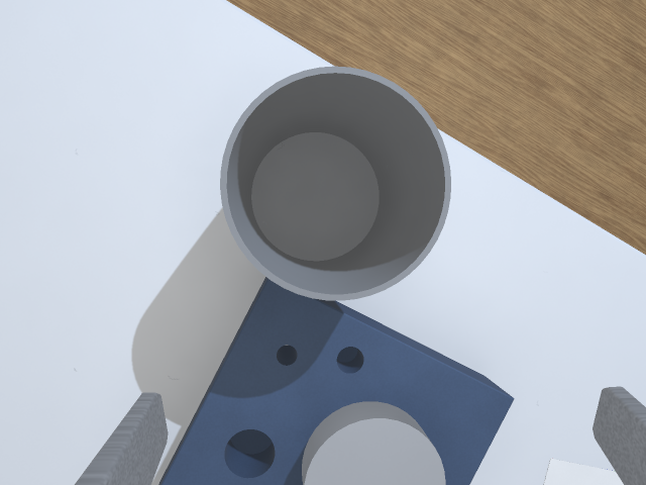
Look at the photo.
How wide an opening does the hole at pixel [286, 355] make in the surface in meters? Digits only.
0.008
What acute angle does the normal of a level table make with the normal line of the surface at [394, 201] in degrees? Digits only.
87
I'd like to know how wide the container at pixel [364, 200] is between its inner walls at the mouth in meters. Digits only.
0.057
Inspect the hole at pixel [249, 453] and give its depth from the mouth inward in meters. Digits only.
0.018
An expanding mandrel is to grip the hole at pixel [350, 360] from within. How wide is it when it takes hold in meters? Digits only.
0.010
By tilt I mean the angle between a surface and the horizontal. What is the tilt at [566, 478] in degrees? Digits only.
0
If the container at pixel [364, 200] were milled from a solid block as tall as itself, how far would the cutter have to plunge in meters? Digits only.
0.071
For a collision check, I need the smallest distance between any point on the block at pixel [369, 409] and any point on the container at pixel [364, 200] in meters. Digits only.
0.006
